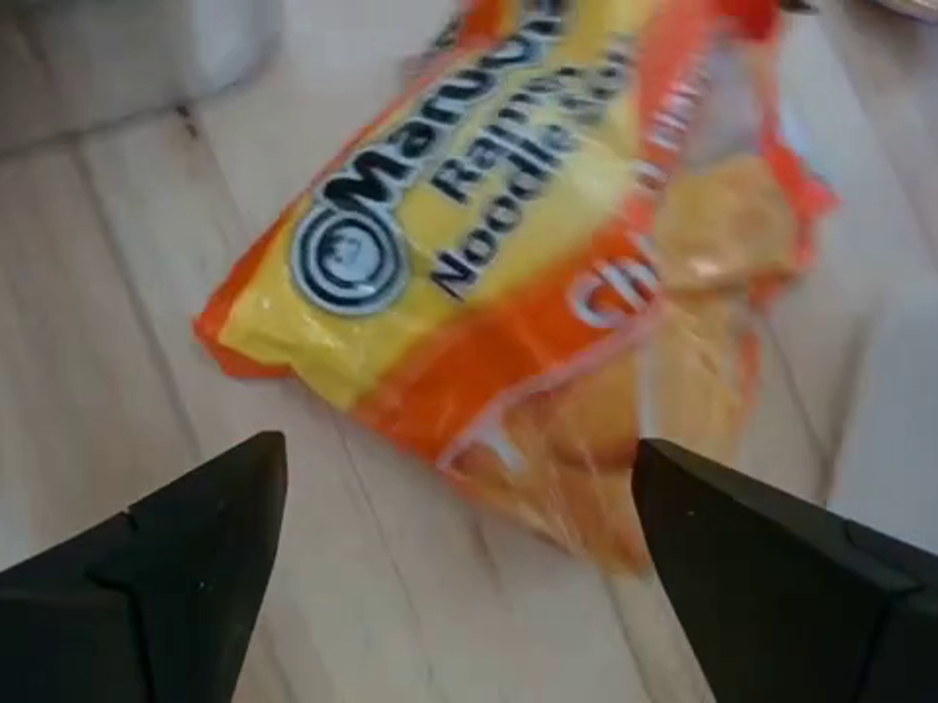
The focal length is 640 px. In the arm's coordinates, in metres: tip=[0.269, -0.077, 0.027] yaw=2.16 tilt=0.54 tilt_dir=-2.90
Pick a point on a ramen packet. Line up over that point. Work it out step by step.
Ramen packet: at (542, 235)
Going straight down, the gripper lands at: (435, 459)
Error right in the picture ≈ 0.015 m
Error up in the picture ≈ 0.042 m
Picture right, in the arm's axes = (cos(yaw), sin(yaw)) = (cos(2.16), sin(2.16)) = (-0.556, 0.831)
Picture up, in the arm's axes = (-sin(yaw), cos(yaw)) = (-0.831, -0.556)
Move = error right · picture right + error up · picture up = 0.015 · (-0.556, 0.831) + 0.042 · (-0.831, -0.556) = (-0.043, -0.011) m
Target = tip + move = (0.269, -0.077) + (-0.043, -0.011) = (0.226, -0.088) m
Length of the move = √((-0.043)² + (-0.011)²) = 0.044 m
Already lined up (within 0.02 m)? 0.044 ≥ 0.02, so no
